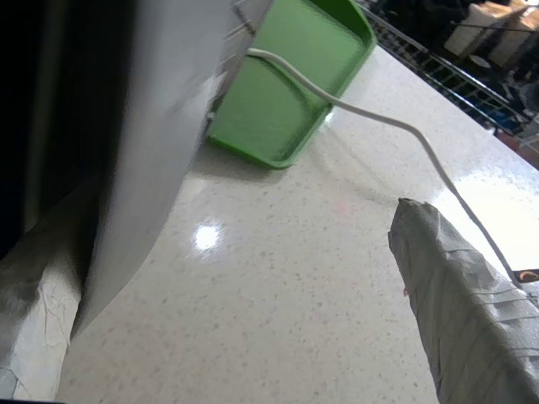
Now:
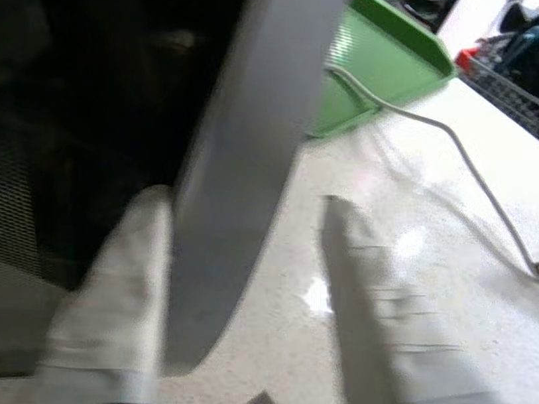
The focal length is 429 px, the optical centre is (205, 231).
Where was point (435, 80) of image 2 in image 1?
[361, 52]
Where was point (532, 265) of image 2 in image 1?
[511, 273]
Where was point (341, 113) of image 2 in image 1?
[292, 122]
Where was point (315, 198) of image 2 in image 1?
[309, 259]
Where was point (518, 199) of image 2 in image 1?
[469, 187]
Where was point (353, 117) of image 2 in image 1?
[308, 126]
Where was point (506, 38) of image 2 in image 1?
out of view
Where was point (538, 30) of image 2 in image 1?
out of view
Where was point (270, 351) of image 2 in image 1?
out of view
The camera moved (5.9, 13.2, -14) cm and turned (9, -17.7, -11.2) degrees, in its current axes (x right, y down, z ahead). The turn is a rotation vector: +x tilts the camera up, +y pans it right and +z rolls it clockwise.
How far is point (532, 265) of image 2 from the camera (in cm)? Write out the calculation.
Same point in image 1: (511, 273)
Lens distortion: small
With the camera's turn undone = (511, 273) rotated by (-9, 17.7, 11.2) degrees = (773, 473)
Disparity in x = 773 − 532 = 241 px
Pixels from centre = 773 − 205 = 568 px
Depth = (focal length × move right − pixels from centre × move ahead) / disparity = (429 × 5.9 − 568 × (-14)) / 241 = (2531.1 − (-7952)) / 241 = 10483.1 / 241 = 43.5 cm
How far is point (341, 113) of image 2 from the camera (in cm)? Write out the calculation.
Same point in image 1: (292, 122)
Lens distortion: small
With the camera's turn undone = (292, 122) rotated by (-9, 17.7, 11.2) degrees = (455, 217)
Disparity in x = 455 − 341 = 114 px
Pixels from centre = 455 − 205 = 250 px
Depth = (focal length × move right − pixels from centre × move ahead) / disparity = (429 × 5.9 − 250 × (-14)) / 114 = (2531.1 − (-3500)) / 114 = 6031.1 / 114 = 52.9 cm
